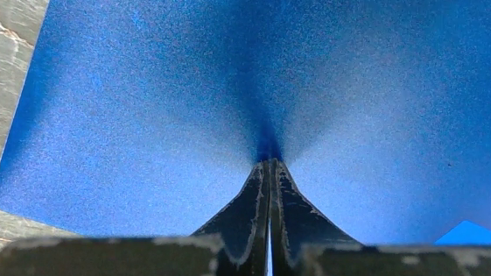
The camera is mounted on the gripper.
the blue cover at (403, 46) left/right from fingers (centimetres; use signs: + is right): 4.4
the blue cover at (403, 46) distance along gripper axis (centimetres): 1.7
